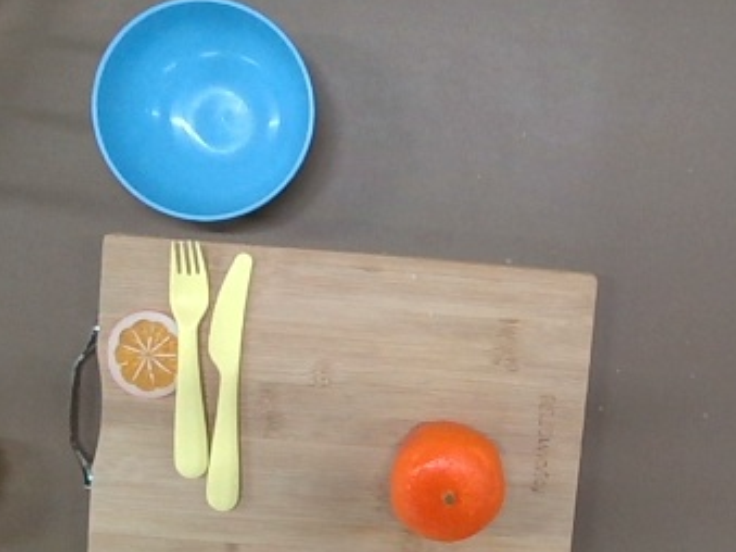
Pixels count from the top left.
Give me the range from the camera to the surface at (391, 246).
A. 0.96 m B. 0.57 m
-> B
Range to the orange near (448, 481)?
A. 0.24 m B. 0.51 m C. 1.06 m
-> B
how far away is the surface at (511, 40) from the camera in this shot
A. 0.30 m B. 0.56 m C. 0.16 m D. 0.09 m
-> B
What is the distance between the camera and the surface at (270, 79)?
A. 2.52 m B. 0.55 m C. 1.52 m D. 0.91 m
-> B
Depth of the surface at (18, 116) from the viewer?
A. 0.93 m B. 2.40 m C. 1.50 m D. 0.58 m
-> D
Checking: how far is the surface at (541, 116) from my camera right now?
A. 0.56 m B. 0.33 m
-> A
So how far away from us is the surface at (324, 264) in this picture?
A. 1.01 m B. 0.31 m C. 0.56 m D. 0.17 m
-> C
